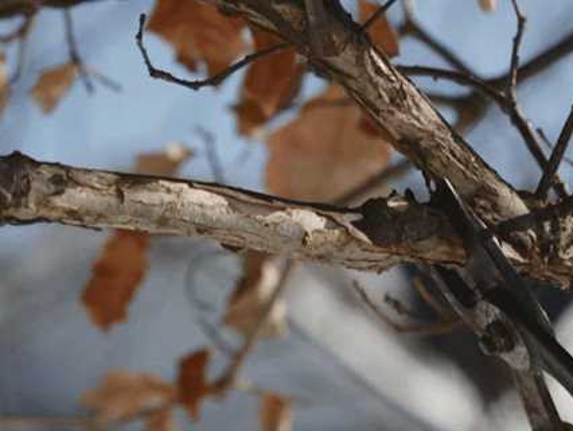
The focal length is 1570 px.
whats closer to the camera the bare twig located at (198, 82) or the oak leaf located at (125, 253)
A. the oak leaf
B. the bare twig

B

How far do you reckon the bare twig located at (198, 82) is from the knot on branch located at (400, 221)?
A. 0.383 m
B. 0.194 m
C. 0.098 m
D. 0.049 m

C

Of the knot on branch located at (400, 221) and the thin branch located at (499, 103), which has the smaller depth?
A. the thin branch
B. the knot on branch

B

